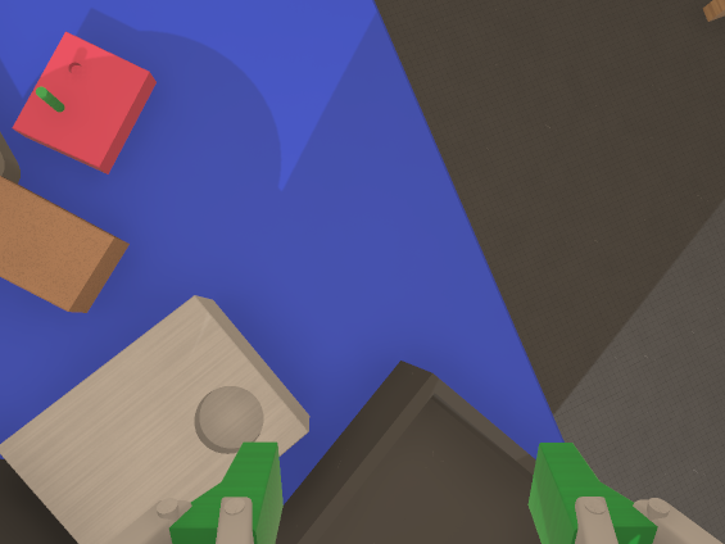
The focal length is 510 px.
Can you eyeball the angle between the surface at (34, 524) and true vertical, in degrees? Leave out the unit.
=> 3
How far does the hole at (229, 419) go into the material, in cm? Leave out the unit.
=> 1.1
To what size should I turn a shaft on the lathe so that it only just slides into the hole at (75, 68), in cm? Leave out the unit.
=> 0.7
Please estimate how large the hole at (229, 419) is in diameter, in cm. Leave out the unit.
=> 3.3
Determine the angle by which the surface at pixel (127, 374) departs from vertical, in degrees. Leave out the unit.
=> 90
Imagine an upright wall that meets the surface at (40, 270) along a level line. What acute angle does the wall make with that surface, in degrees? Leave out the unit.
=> 90
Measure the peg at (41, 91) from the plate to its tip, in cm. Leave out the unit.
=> 1.9
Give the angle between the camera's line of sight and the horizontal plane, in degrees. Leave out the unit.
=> 82
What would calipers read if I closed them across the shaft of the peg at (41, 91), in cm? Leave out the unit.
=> 0.5
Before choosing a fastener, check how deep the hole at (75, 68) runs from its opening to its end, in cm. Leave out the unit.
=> 0.3
